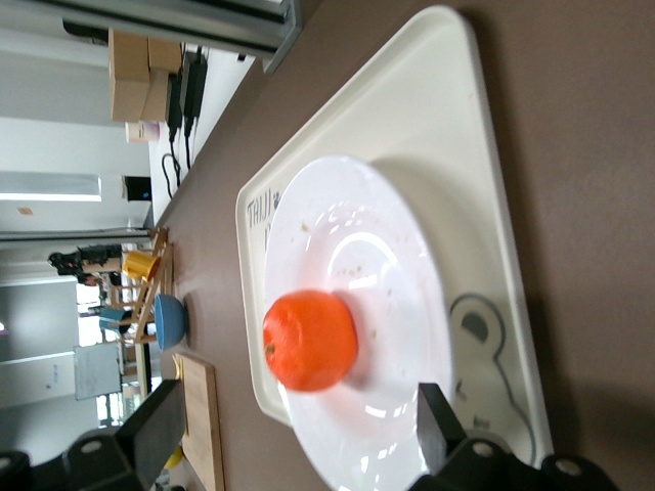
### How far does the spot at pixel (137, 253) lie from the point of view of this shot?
Approx. 1004 mm.

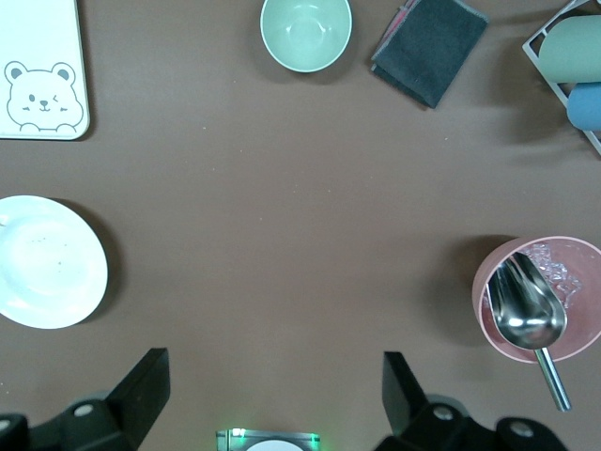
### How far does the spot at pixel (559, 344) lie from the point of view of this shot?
Approx. 559 mm.

